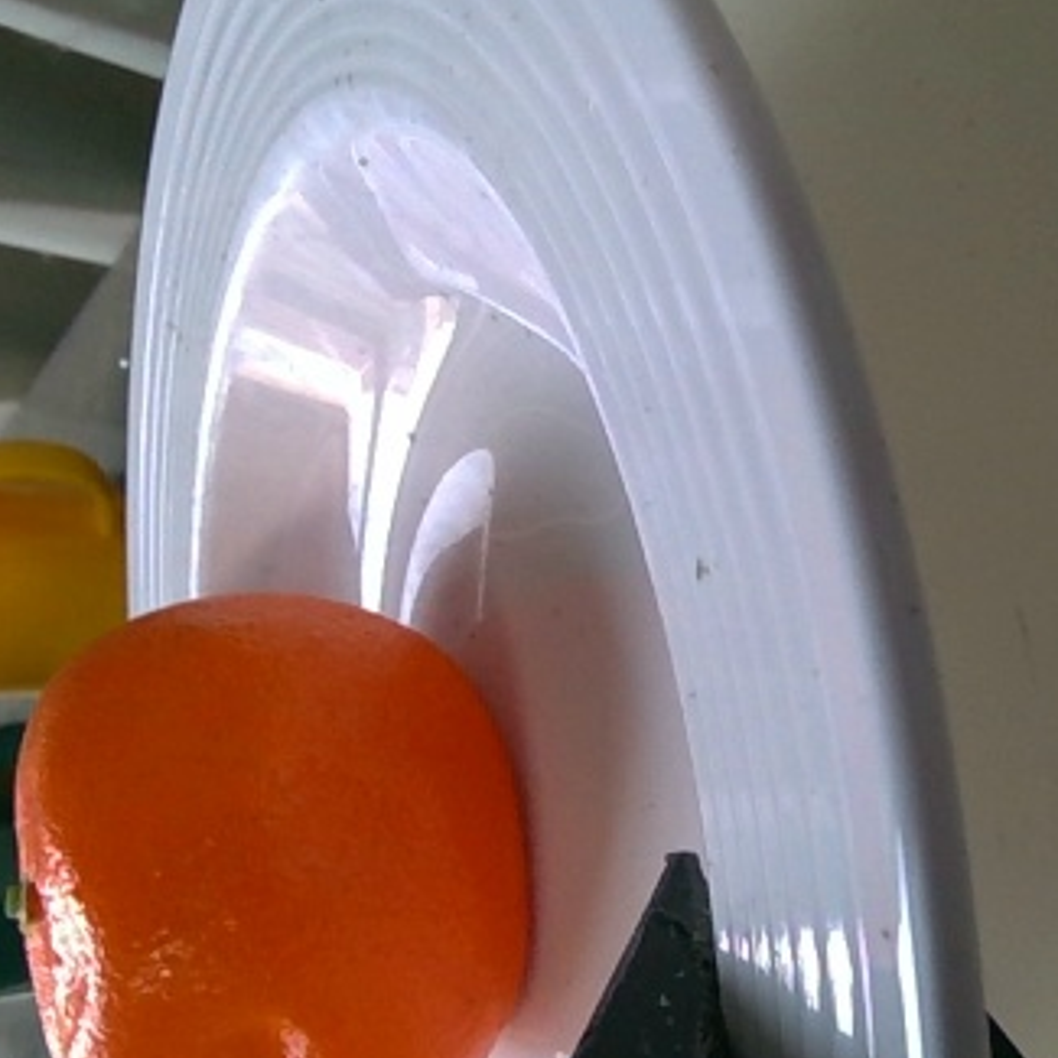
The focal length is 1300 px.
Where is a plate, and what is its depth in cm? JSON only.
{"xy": [499, 375], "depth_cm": 15.5}
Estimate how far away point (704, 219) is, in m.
0.067
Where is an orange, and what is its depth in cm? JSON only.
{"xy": [275, 844], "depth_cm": 13.5}
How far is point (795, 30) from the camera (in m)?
0.202
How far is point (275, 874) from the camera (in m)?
0.135
